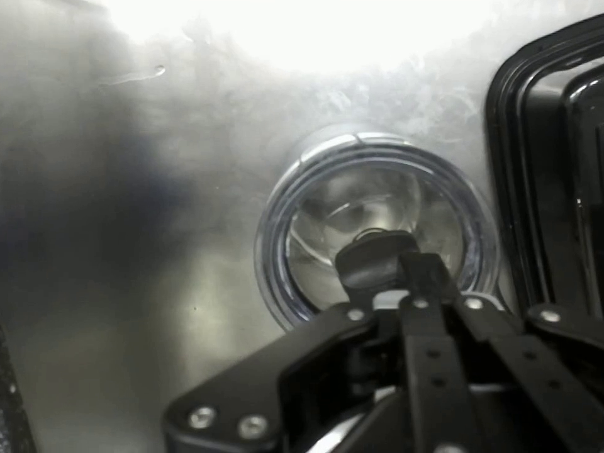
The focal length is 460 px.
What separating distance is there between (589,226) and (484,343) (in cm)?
16.0

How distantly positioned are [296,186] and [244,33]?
0.111m

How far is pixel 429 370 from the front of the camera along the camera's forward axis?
9.0 cm

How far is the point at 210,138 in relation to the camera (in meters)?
0.267

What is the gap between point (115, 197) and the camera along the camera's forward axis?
0.889ft

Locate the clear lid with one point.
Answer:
[340,207]

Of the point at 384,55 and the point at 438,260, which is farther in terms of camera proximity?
the point at 384,55

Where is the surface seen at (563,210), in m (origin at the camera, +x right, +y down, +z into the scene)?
(0.137, -0.008, 0.231)

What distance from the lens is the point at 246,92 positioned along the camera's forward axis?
0.851 feet

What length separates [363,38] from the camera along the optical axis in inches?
9.75

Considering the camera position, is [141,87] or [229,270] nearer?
[141,87]

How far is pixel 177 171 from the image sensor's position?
27.1cm

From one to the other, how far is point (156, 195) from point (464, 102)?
183 mm

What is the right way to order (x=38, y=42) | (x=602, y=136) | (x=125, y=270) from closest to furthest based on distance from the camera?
(x=602, y=136) < (x=38, y=42) < (x=125, y=270)

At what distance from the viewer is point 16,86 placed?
254 mm

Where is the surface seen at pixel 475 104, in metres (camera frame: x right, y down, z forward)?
(0.098, -0.069, 0.253)

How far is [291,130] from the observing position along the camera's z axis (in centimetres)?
26.4

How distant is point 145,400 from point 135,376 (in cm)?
1.8
